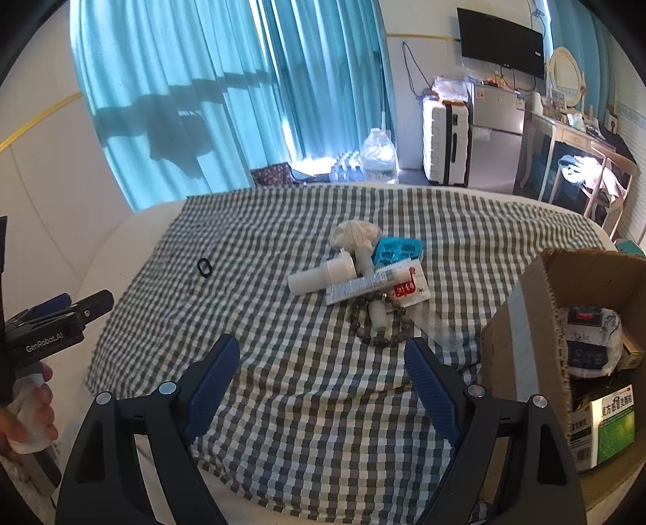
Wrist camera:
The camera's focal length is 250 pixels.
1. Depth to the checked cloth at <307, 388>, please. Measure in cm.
Depth: 27.3 cm.
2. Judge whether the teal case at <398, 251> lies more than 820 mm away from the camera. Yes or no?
No.
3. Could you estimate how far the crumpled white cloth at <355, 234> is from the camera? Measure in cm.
The camera is 35.8 cm from the crumpled white cloth at <355, 234>.
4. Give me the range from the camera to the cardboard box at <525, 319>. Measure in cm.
I'd say 15.7 cm.
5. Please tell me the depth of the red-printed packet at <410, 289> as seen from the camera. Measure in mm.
It's roughly 313 mm from the lens.
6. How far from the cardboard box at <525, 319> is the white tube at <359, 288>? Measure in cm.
That's roughly 20.5 cm.
